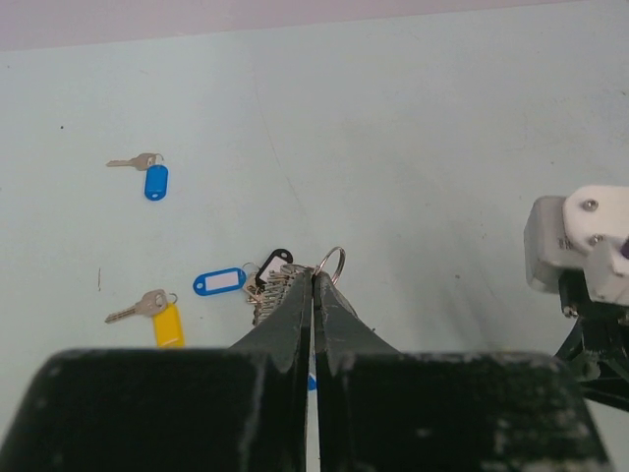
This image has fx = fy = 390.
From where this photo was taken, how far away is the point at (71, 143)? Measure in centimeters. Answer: About 43.7 centimeters
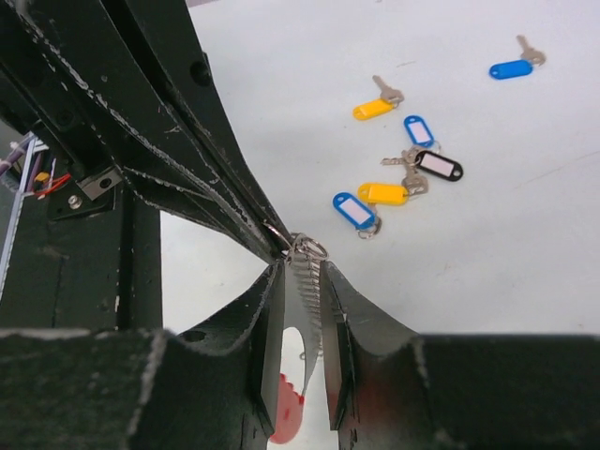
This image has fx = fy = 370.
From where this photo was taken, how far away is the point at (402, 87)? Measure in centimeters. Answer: About 42.6 centimeters
